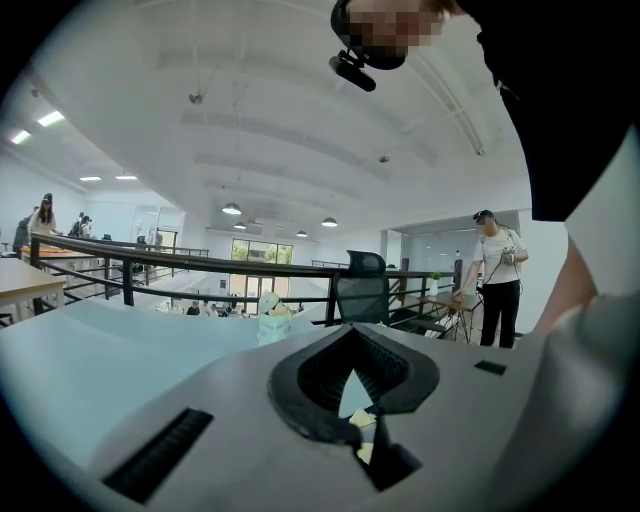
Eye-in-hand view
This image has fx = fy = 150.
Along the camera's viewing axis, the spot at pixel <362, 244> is 17.4 ft out.
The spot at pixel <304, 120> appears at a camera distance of 8.2 ft.
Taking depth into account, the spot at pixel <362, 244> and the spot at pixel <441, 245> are 8.6 ft apart.
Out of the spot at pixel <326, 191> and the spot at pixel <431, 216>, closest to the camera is the spot at pixel <431, 216>.
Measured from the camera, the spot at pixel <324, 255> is 20.2 ft away.
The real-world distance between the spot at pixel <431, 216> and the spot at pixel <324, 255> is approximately 13.4 ft.
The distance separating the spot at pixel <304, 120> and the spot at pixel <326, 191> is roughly 8.9 ft.
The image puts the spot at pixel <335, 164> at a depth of 12.6 ft.
